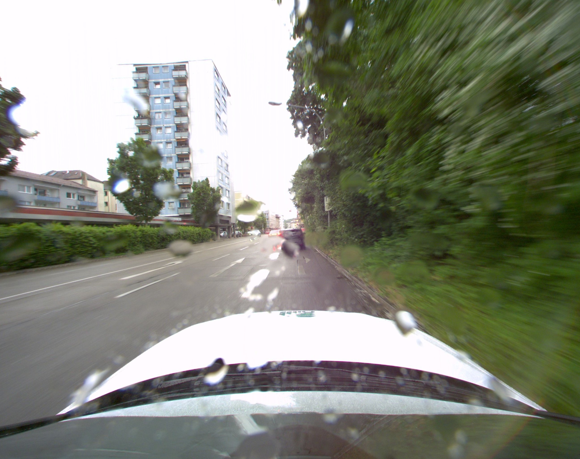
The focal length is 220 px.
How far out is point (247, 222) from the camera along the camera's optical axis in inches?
2509

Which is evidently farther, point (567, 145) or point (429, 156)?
point (429, 156)

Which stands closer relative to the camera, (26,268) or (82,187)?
(26,268)

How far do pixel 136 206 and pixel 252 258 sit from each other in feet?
54.5

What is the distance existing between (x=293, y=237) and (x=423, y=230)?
1158cm

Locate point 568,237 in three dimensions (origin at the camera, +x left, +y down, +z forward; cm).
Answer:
(-251, 8, 198)

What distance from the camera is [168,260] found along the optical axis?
39.1ft

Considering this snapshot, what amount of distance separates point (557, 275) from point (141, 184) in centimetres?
2630

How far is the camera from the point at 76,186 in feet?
156

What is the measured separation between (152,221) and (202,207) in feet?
33.8

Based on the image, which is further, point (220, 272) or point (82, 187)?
point (82, 187)

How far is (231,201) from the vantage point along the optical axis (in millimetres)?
48608

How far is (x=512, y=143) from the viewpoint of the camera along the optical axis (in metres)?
2.02

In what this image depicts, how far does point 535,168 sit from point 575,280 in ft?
3.27

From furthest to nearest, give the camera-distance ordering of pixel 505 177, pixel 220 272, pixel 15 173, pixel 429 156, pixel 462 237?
pixel 15 173 → pixel 220 272 → pixel 429 156 → pixel 462 237 → pixel 505 177

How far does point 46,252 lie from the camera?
472 inches

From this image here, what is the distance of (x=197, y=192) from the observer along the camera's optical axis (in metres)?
33.6

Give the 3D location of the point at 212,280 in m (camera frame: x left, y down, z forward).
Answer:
(2.56, 1.60, 6.79)

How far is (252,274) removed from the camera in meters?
7.52

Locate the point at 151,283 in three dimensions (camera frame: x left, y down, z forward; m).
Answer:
(4.26, 1.63, 6.47)

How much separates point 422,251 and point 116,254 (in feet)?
68.5

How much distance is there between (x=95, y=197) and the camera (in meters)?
51.2

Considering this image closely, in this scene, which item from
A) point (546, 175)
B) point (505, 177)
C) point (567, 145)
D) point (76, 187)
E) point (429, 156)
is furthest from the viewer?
point (76, 187)
